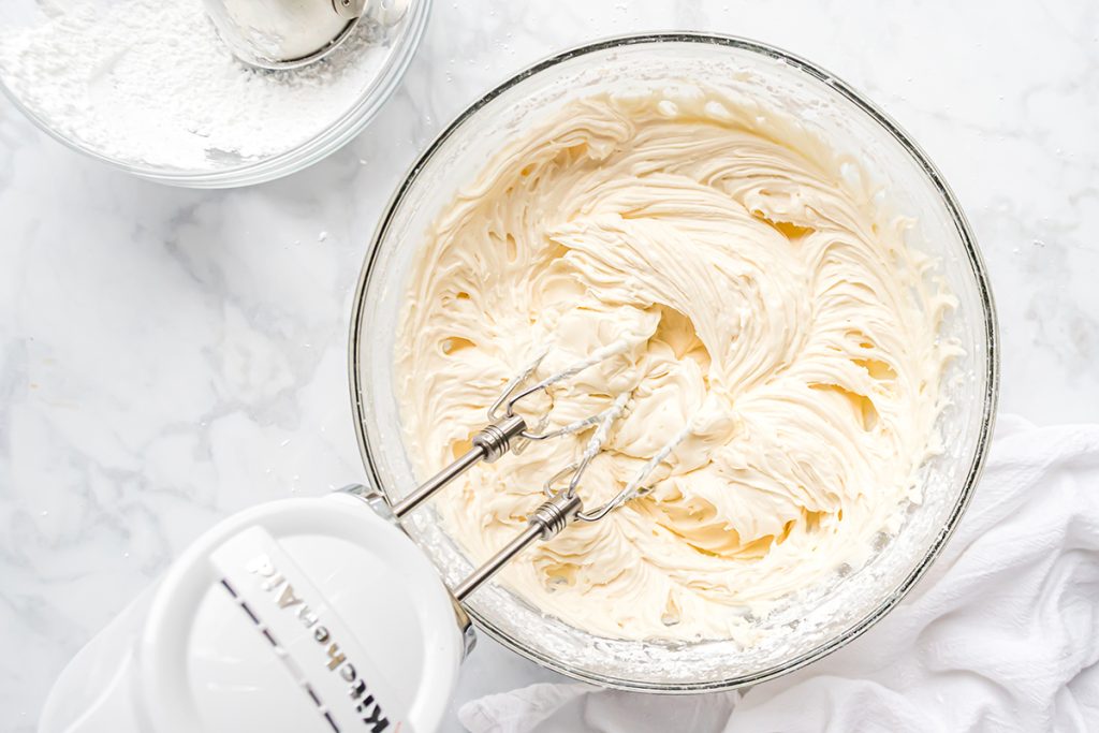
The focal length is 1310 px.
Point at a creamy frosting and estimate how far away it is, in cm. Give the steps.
Location: (698, 357)
Edge pixels: (531, 133), (821, 582)
Size in pixels = sqrt((821 - 531)**2 + (582 - 133)**2) = 535 px
Physical size ~ 21.3 cm
Depth = focal length * physical size / size in pixels = 1310 * 21.3 / 535 = 52.2 cm
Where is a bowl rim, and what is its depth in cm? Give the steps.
Location: (969, 250)
Edge pixels: (508, 81), (904, 597)
Size in pixels = sqrt((904 - 508)**2 + (597 - 81)**2) = 650 px
Physical size ~ 24.2 cm
Depth = focal length * physical size / size in pixels = 1310 * 24.2 / 650 = 48.8 cm
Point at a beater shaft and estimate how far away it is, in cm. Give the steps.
Location: (471, 457)
Edge pixels: (394, 513), (522, 419)
Size in pixels = sqrt((522 - 394)**2 + (513 - 419)**2) = 159 px
Physical size ~ 5.7 cm
Depth = focal length * physical size / size in pixels = 1310 * 5.7 / 159 = 47.0 cm
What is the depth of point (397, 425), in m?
0.52
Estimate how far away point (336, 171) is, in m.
0.54
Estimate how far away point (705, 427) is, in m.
0.51
